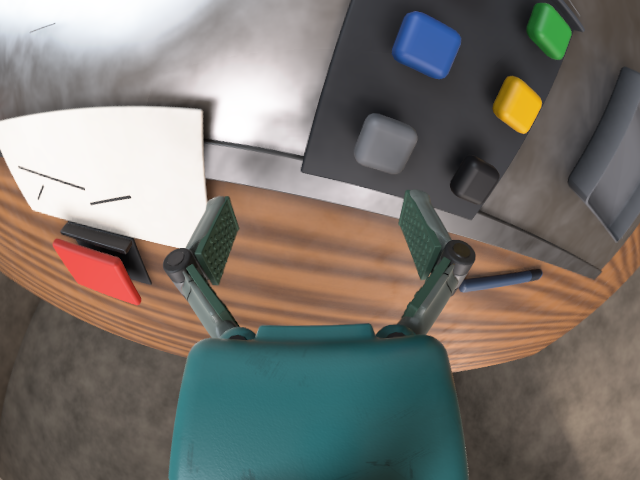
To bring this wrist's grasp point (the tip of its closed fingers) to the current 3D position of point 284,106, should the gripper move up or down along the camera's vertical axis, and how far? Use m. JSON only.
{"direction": "up", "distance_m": 0.062}

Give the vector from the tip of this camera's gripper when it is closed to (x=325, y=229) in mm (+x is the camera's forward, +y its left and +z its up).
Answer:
(73, -6, -9)

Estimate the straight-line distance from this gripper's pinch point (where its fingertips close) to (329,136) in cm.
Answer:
4.4

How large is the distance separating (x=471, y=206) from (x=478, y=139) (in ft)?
0.195

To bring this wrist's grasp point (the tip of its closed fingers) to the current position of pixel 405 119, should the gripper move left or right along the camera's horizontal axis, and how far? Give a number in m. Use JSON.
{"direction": "right", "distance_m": 0.052}

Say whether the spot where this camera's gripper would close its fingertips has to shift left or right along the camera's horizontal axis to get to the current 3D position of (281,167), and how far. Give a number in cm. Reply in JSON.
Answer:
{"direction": "left", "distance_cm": 2.4}

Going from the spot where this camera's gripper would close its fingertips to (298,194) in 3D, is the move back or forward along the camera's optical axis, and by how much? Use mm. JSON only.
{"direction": "forward", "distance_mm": 33}

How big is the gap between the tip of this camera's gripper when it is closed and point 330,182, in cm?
3.5

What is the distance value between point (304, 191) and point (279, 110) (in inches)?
2.30

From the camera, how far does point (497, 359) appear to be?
0.648m

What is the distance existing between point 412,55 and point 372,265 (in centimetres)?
19.4

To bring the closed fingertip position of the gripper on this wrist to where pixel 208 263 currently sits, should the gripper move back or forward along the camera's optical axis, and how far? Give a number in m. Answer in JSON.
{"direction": "back", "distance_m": 0.033}

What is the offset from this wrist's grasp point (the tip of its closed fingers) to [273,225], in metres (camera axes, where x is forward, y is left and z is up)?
(0.069, 0.038, -0.006)

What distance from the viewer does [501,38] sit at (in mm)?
80

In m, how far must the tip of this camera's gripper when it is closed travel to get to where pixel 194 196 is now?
0.100

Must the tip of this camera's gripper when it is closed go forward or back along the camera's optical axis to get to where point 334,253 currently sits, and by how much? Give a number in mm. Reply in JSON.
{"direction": "forward", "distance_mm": 94}

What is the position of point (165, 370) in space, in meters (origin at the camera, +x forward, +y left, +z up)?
(1.446, 1.210, -1.022)

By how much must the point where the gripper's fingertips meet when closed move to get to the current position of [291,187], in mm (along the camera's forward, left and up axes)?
(29, 18, 18)

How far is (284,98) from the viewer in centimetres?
12.6

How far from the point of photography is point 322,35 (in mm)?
99
